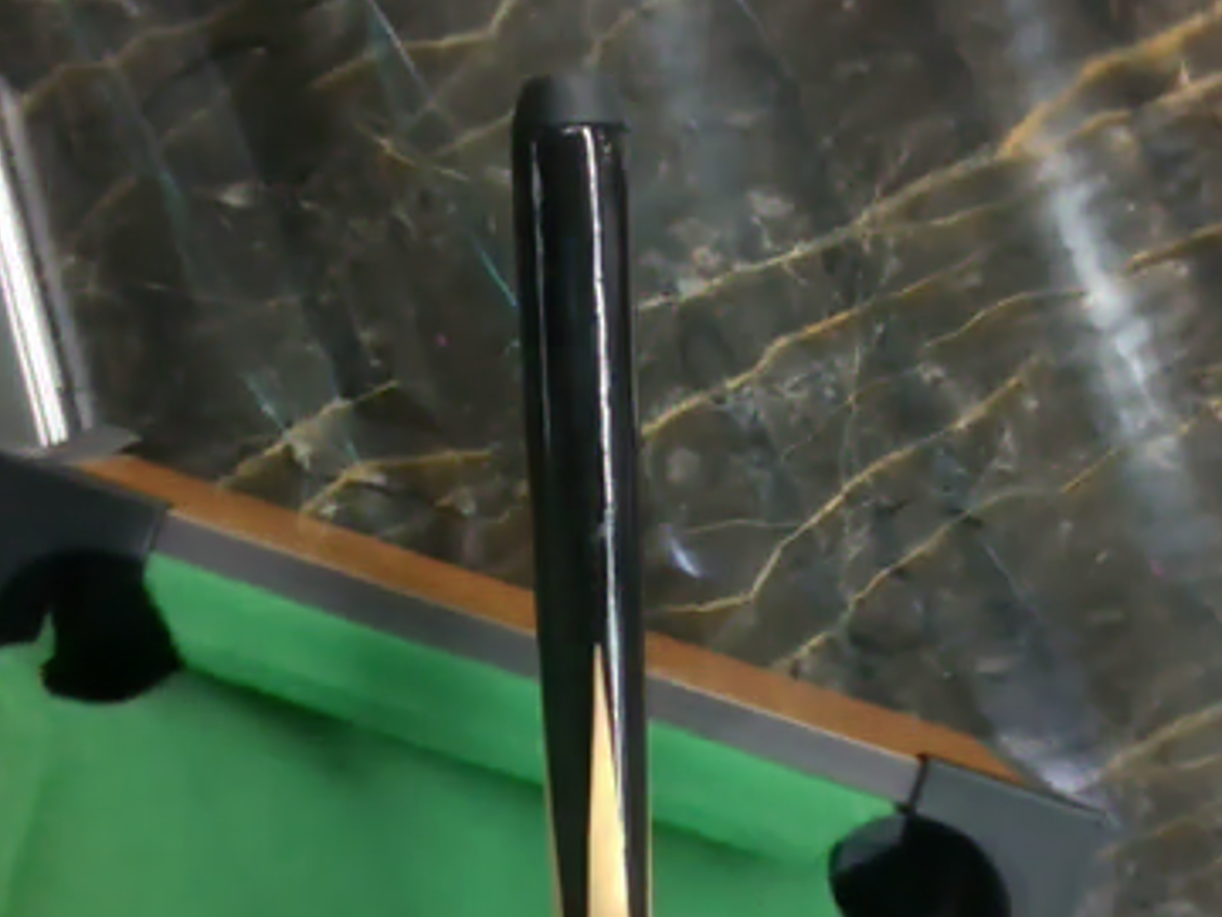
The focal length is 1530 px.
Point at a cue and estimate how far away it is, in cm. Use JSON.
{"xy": [568, 120], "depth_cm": 15.2}
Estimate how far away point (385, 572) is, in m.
0.313
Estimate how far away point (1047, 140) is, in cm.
36.6
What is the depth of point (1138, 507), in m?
0.372
